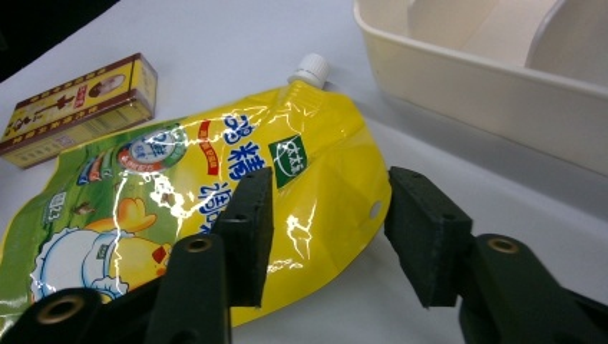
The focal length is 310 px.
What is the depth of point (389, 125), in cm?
17.5
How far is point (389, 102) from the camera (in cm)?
18.3
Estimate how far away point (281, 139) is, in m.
0.18
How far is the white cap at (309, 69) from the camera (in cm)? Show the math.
Actual size ≈ 1.9 cm
Edge pixels: (298, 67), (327, 73)
Size in pixels = √((327 - 298)² + (73 - 67)²) = 30 px
Distance = focal length · actual size / size in pixels = 310 · 1.9 / 30 = 19.6 cm
